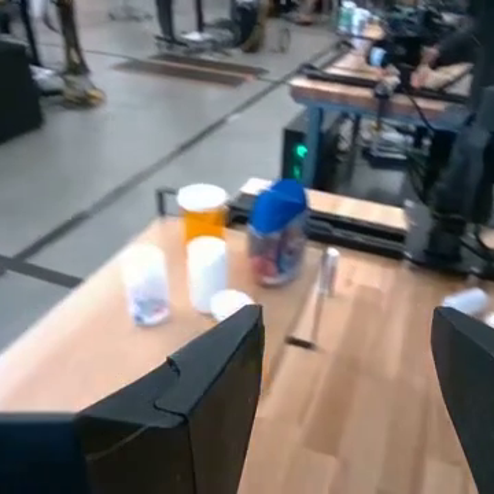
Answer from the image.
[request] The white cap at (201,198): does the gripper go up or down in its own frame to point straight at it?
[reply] It's down.
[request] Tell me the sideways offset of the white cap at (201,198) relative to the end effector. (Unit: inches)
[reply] Estimate: 4.8in left.
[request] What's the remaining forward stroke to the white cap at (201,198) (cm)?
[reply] Approx. 32.6cm.
